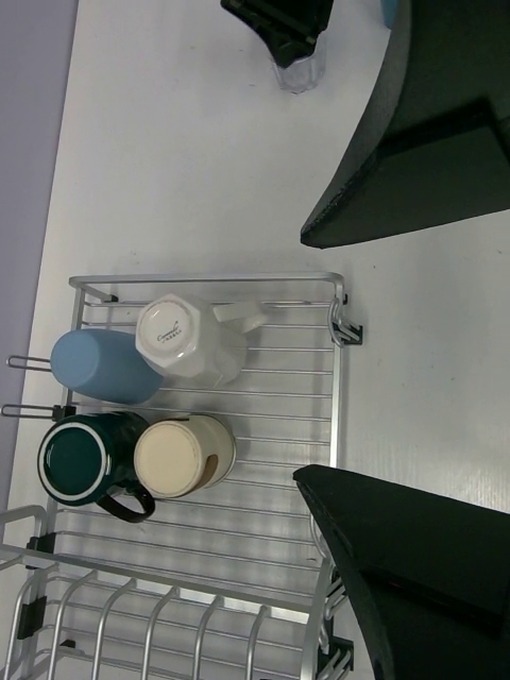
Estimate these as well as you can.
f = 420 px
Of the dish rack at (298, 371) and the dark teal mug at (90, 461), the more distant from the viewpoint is the dish rack.
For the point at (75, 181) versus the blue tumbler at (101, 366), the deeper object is the point at (75, 181).
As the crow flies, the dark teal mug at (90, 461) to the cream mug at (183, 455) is 9 centimetres.
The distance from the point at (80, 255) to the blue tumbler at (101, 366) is 27 centimetres.
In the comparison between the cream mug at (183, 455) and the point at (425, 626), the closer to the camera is the point at (425, 626).
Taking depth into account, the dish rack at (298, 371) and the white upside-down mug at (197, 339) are 17 centimetres apart.
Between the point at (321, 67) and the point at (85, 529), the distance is 66 centimetres.
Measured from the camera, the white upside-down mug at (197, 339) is 34 centimetres away.
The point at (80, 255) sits 57 centimetres from the camera.
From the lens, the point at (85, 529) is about 50 centimetres away.
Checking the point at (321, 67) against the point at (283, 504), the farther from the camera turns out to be the point at (321, 67).
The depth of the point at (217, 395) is 49 centimetres.
